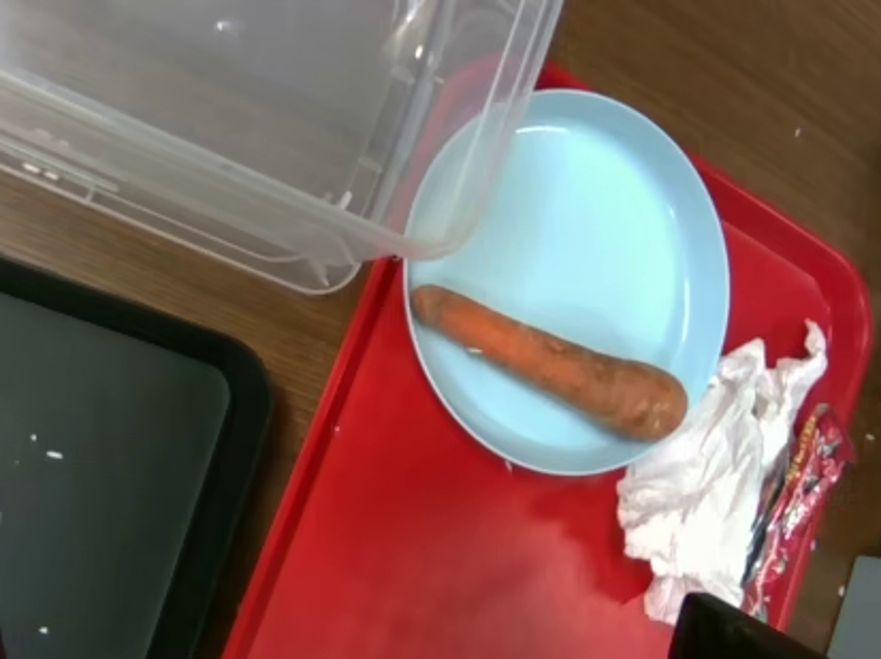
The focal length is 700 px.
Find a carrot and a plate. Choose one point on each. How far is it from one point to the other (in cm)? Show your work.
Carrot: pixel (628, 395), depth ≈ 32.1 cm
Plate: pixel (589, 256), depth ≈ 35.3 cm
Offset across the image ≈ 7.1 cm
Depth offset = 35.3 - 32.1 = 3.2 cm
Total distance = √(offset across the image² + depth offset²) = √(7.1² + 3.2²) = 7.8 cm
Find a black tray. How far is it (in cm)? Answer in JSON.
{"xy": [54, 363], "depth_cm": 27.9}
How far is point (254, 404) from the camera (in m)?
0.29
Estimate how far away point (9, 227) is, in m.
0.28
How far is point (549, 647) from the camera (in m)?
0.35
